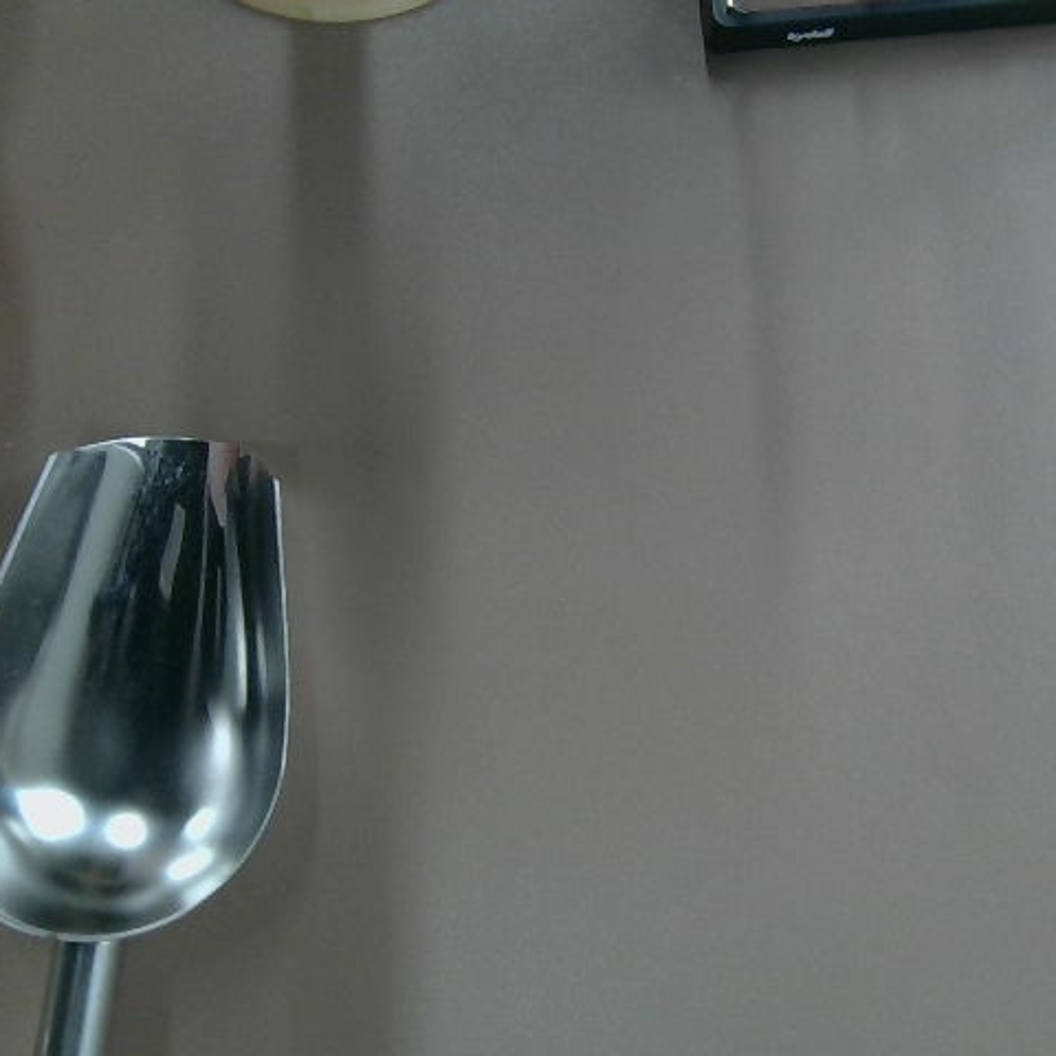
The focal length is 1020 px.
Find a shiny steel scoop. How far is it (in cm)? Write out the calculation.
Location: (119, 705)
Endpoints: (37, 932), (231, 448)
Apparent span = √((231 − 37)² + (932 − 448)²) = 521 px
Real span ≈ 14.6 cm
Distance from the camera = focal length × real span ÷ apparent span = 1020 × 14.6 ÷ 521 = 28.6 cm
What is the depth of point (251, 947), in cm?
32.5
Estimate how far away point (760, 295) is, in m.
0.343
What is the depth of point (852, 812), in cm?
33.6
